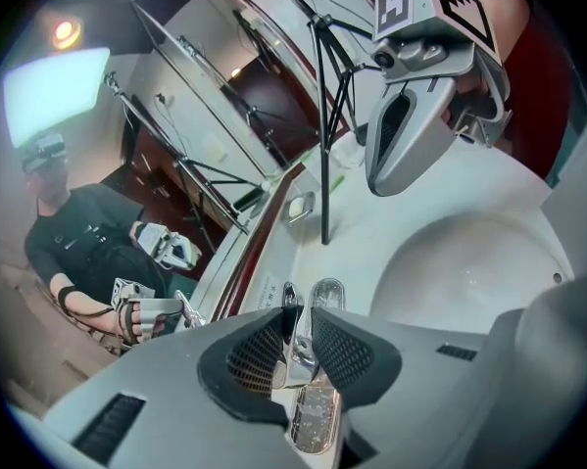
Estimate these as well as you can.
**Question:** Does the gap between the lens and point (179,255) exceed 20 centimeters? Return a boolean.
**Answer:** true

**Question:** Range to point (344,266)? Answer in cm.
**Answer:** approximately 26.4 centimeters

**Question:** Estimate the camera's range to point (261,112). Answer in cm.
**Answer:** approximately 57.6 centimeters

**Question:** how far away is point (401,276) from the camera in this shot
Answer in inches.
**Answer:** approximately 7.5 inches

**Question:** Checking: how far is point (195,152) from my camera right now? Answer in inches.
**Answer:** approximately 28.2 inches

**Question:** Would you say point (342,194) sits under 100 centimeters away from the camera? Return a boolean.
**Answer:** true

